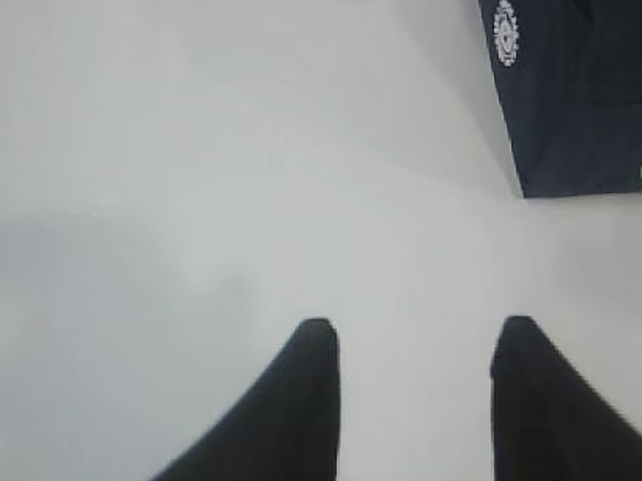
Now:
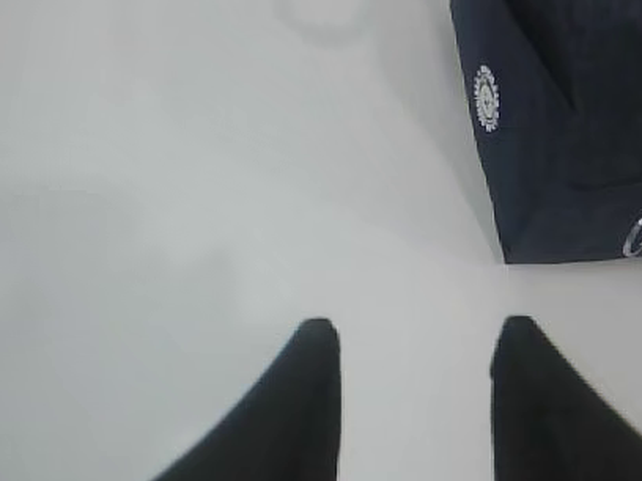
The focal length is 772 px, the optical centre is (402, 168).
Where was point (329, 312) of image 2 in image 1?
[350, 242]
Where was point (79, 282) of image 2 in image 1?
[108, 214]
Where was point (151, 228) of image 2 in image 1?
[178, 165]
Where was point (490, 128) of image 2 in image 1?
[509, 62]
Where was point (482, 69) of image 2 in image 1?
[501, 5]
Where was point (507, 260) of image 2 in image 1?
[525, 193]
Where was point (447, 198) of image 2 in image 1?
[467, 139]
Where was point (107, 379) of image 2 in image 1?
[135, 302]
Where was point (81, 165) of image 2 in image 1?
[110, 108]
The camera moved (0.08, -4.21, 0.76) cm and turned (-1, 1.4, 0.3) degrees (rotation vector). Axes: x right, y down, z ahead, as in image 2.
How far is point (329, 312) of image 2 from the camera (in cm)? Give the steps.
Same point in image 1: (350, 242)
Lens distortion: small
With the camera's turn undone = (350, 242) rotated by (1, -1.4, -0.3) degrees = (331, 229)
Parallax in y = 229 − 312 = -83 px
Pixels from centre = 229 − 168 = 61 px
Depth = (focal length × move down − pixels from centre × move ahead) / parallax = (772 × (-4.21) − 61 × 0.76) / (-83) = (-3250.12 − 46.36) / (-83) = -3296.48 / (-83) = 39.7 cm
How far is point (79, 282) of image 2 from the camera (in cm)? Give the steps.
Same point in image 1: (108, 214)
Lens distortion: small
With the camera's turn undone = (108, 214) rotated by (1, -1.4, -0.3) degrees = (87, 202)
Parallax in y = 202 − 282 = -80 px
Pixels from centre = 202 − 168 = 34 px
Depth = (focal length × move down − pixels from centre × move ahead) / parallax = (772 × (-4.21) − 34 × 0.76) / (-80) = (-3250.12 − 25.84) / (-80) = -3275.96 / (-80) = 40.9 cm
